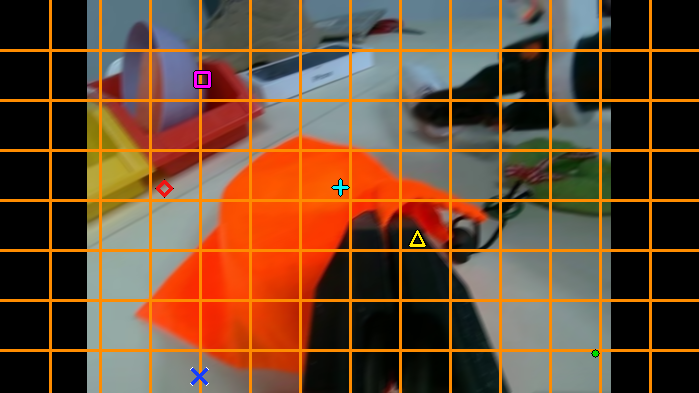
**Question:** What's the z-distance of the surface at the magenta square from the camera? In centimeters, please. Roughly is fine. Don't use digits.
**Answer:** thirty-three centimetres

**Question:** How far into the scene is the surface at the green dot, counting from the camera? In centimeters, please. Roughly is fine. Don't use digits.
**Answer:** thirteen centimetres

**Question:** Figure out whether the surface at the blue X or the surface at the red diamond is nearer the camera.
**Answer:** the surface at the blue X

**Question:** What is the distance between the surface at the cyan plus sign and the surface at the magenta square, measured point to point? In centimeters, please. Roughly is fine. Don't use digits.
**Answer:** twenty-five centimetres

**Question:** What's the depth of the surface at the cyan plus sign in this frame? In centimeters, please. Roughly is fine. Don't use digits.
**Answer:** seventeen centimetres

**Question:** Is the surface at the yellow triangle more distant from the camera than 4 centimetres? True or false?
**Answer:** true

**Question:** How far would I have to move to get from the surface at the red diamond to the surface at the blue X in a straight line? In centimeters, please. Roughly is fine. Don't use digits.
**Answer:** twenty centimetres

